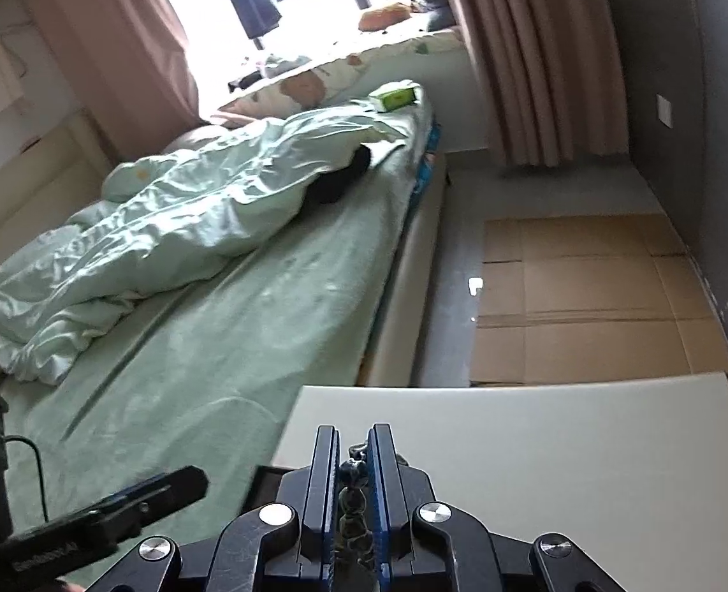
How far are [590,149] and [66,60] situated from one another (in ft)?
8.856

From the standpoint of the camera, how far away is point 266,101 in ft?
5.381

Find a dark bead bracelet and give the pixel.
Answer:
[354,521]

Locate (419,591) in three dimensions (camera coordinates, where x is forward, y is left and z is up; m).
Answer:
(0.058, -0.011, -0.054)

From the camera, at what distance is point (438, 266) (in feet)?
4.019

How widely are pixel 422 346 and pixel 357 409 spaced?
0.651m

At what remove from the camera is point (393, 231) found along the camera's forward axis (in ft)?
2.538

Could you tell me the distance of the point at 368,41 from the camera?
5.084 ft

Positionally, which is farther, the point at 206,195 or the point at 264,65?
the point at 264,65

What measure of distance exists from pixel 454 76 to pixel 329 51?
0.728 m

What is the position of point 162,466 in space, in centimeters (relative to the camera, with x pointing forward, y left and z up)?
(38.2, 23.3, -19.2)

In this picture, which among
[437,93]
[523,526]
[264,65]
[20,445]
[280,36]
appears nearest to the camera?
[523,526]

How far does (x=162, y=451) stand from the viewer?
398 millimetres

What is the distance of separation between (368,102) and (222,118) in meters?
0.806

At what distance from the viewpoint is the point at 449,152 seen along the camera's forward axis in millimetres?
1630

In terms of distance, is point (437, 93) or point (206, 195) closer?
point (206, 195)

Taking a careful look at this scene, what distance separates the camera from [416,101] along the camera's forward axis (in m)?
1.182

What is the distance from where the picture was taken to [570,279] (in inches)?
38.89
